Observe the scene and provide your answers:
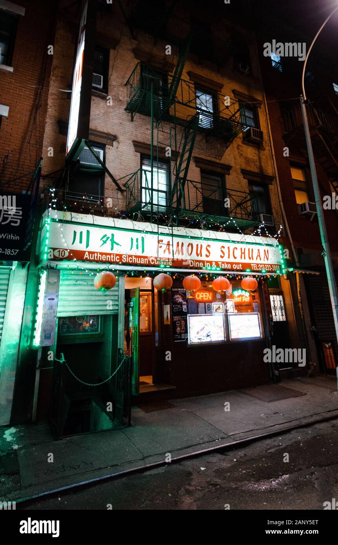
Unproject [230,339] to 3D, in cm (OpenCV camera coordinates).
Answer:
(236, 257, 985)

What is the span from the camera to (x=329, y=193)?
48.4 ft

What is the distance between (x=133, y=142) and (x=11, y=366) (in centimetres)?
838

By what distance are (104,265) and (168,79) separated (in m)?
8.74

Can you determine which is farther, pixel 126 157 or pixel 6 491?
pixel 126 157

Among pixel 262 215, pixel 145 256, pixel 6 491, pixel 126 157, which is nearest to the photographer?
pixel 6 491

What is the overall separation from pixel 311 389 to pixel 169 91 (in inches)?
466

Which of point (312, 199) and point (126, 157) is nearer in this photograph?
point (126, 157)

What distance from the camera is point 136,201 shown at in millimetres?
8766

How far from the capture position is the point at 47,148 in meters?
8.12

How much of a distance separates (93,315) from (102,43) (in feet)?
33.8

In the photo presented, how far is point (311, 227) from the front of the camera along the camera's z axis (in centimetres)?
1345

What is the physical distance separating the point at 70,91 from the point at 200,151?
5.40 m

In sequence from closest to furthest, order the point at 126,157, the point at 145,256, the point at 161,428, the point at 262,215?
the point at 161,428, the point at 145,256, the point at 126,157, the point at 262,215

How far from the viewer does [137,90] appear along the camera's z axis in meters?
9.53

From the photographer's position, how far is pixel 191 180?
33.8 feet

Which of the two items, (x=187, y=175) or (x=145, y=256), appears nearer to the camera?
(x=145, y=256)

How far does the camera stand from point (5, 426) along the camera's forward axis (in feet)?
20.8

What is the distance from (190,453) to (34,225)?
23.0 feet

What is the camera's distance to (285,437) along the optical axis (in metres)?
5.91

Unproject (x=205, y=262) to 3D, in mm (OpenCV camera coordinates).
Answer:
(1251, -343, 8828)

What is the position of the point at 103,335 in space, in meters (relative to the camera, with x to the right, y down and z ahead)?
(-2.20, 2.12, 8.59)
